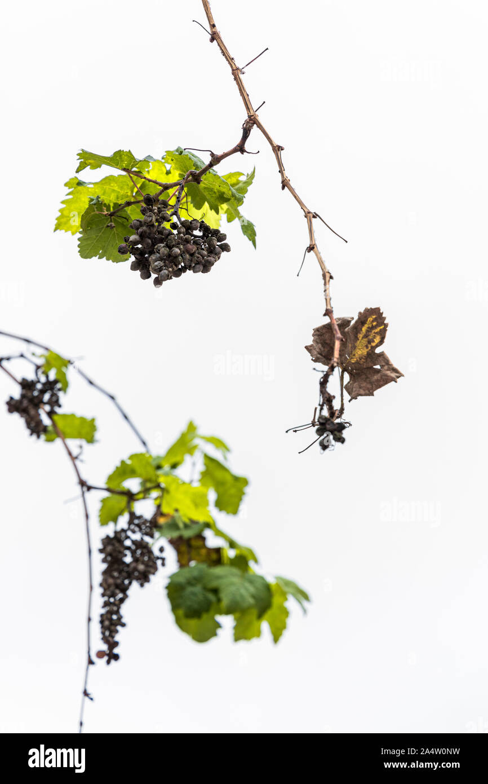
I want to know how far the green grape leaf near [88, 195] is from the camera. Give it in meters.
1.057 meters
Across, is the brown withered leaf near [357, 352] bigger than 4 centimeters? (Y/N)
Y
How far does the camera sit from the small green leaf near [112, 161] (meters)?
1.002 meters
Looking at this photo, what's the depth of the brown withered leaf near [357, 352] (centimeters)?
96.8 centimeters
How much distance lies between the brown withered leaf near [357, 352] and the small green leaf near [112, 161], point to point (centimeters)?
28.4 centimeters
